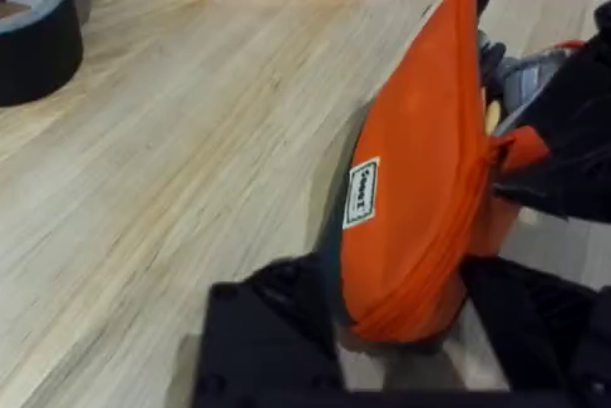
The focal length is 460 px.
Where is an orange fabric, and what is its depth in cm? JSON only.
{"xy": [438, 219], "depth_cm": 18.6}
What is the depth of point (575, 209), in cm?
15.4
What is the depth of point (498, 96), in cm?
31.7
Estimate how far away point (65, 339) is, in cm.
20.6
